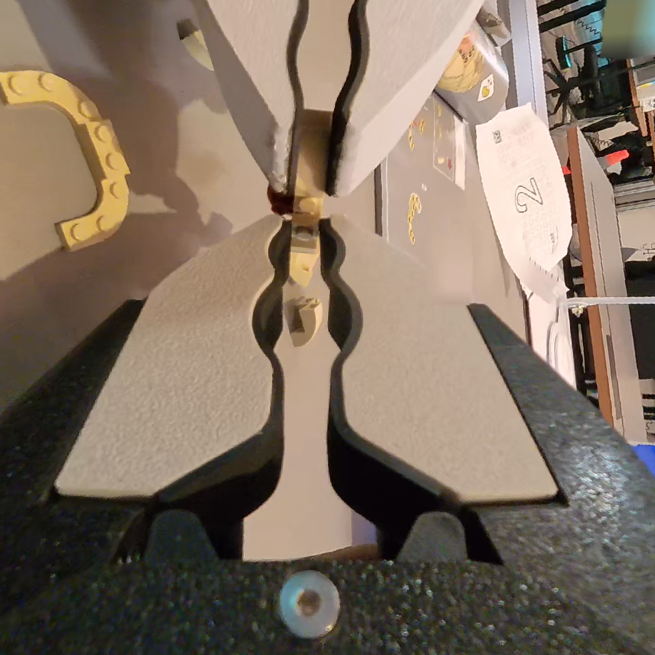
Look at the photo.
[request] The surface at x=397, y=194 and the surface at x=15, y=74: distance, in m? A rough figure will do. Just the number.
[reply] 0.21
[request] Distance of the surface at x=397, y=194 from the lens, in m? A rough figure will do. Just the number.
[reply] 0.28
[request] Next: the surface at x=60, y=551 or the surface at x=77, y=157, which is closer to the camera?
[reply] surface at x=60, y=551
